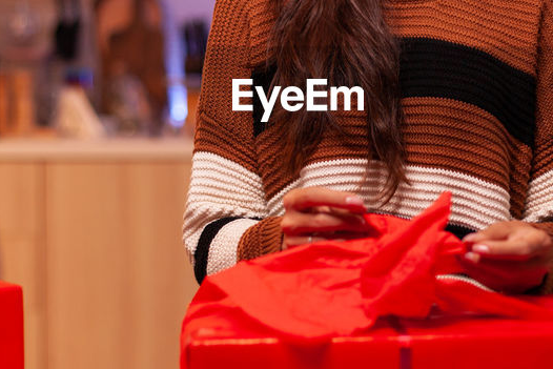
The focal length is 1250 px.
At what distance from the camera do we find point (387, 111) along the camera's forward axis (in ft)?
3.80

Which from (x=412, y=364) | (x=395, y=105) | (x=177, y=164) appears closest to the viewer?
(x=412, y=364)

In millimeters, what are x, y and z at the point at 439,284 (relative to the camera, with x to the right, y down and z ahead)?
(124, 76, 955)

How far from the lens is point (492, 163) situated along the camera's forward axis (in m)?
1.18

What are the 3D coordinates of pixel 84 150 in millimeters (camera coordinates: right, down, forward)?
(-482, -87, 3238)

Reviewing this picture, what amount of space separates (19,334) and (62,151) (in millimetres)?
2200

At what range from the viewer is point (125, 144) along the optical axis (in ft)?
10.7

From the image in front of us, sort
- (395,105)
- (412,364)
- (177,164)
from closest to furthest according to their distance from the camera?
(412,364) < (395,105) < (177,164)

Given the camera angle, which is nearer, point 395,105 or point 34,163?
point 395,105

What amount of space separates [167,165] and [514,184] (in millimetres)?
2078

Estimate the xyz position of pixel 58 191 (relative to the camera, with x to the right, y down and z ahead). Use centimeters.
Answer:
(-55, 2, 326)

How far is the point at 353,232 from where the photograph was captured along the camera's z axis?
1.03m

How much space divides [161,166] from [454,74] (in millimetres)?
2097

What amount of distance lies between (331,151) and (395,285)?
0.27 metres

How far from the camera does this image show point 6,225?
3291mm

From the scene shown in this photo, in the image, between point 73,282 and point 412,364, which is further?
point 73,282

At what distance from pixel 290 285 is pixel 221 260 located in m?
0.17

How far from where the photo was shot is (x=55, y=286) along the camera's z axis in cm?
328

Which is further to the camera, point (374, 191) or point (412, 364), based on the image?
point (374, 191)

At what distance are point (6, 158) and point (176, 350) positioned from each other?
65 cm

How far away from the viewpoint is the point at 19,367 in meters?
1.07

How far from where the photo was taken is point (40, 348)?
10.8 ft

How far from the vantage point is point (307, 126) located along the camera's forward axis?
1176 mm
